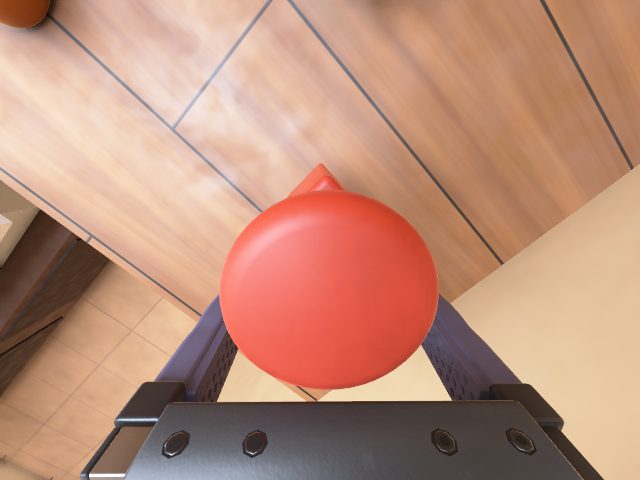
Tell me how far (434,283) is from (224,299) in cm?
3.2

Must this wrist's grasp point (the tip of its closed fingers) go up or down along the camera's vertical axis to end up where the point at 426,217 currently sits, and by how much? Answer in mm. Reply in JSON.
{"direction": "up", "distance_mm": 39}

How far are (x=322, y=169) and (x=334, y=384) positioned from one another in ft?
0.194

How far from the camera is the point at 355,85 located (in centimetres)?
17.7

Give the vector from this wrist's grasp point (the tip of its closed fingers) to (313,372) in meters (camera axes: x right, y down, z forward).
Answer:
(-0.005, 0.003, -0.126)

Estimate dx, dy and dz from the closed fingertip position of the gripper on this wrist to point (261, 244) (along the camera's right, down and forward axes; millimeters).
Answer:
(-12, -19, -133)

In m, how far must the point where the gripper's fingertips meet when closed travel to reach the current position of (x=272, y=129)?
0.113

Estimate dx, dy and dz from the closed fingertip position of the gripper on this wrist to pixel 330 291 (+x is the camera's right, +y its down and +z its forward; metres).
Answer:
(-0.003, -0.012, -0.131)

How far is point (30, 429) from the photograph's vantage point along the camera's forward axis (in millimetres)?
1388

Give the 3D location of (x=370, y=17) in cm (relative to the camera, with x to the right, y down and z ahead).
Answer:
(3.4, -15.0, 16.5)

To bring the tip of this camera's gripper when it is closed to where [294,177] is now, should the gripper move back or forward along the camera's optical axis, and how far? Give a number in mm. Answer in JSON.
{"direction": "forward", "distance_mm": 31}

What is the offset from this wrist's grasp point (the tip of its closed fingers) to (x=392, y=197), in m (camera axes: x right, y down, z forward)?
(0.056, -0.055, 0.037)

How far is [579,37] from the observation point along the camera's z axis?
17.0cm

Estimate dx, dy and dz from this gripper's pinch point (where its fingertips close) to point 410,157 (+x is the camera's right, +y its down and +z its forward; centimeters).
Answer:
(6.7, -8.5, 2.7)

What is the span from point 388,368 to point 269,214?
0.105 feet

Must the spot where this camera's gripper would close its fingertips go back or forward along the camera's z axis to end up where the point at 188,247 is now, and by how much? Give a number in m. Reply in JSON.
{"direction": "forward", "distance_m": 0.049}

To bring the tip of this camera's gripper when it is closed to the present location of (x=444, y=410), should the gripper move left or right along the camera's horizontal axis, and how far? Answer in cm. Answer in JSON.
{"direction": "right", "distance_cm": 2.3}

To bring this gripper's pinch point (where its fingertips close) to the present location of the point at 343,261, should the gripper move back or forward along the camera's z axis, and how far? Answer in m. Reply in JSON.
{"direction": "back", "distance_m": 0.132}

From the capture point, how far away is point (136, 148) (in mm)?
190

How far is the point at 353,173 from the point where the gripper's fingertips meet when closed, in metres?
0.082
